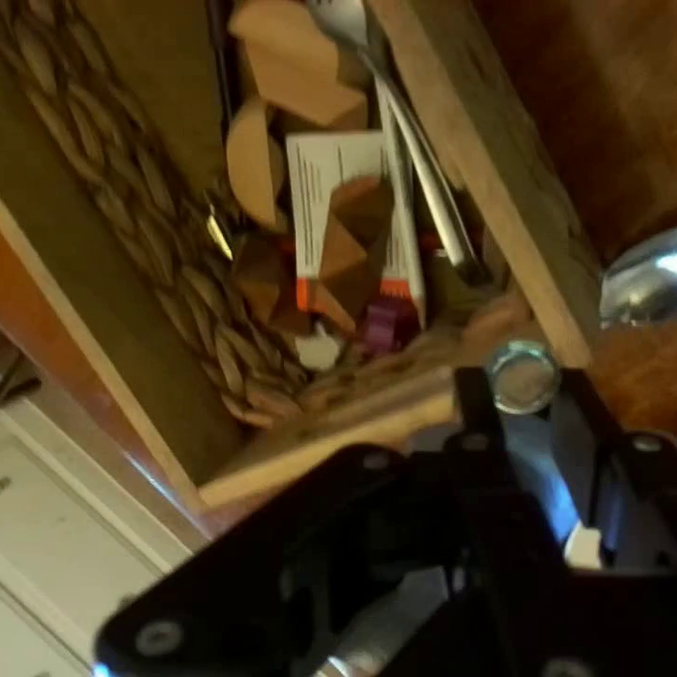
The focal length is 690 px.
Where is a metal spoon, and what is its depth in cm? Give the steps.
Pixel: (669, 271)
Edge pixels: (642, 242), (676, 314)
Span in pixels = √((676 - 642)² + (314 - 242)²) = 80 px
Real span ≈ 3.5 cm
Depth = focal length · real span / span in pixels = 690 · 3.5 / 80 = 30.2 cm
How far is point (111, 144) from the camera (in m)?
0.338
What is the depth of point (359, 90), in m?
0.312
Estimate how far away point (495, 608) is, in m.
0.078
